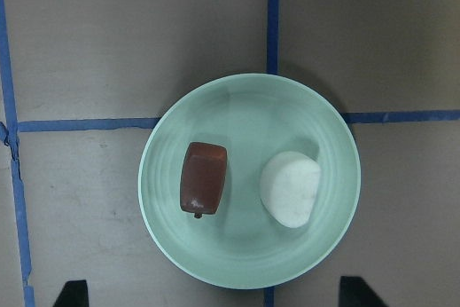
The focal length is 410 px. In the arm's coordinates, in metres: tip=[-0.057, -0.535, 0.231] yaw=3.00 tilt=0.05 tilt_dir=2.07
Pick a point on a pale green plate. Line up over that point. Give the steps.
Pale green plate: at (260, 116)
Going straight down, the gripper lands at: (188, 177)
Error right in the image: about 0.068 m
Error up in the image: about 0.045 m
Image right, in the arm's axes = (cos(yaw), sin(yaw)) = (cos(3.00), sin(3.00)) = (-0.990, 0.141)
Image up, in the arm's axes = (-sin(yaw), cos(yaw)) = (-0.141, -0.990)
Move = error right * image right + error up * image up = 0.068 * (-0.990, 0.141) + 0.045 * (-0.141, -0.990) = (-0.074, -0.035) m
New position = tip + move = (-0.057, -0.535) + (-0.074, -0.035) = (-0.131, -0.570) m
Length of the move = sqrt((-0.074)^2 + (-0.035)^2) = 0.082 m
Lined up already (within 0.02 m)? 0.082 >= 0.02, so no
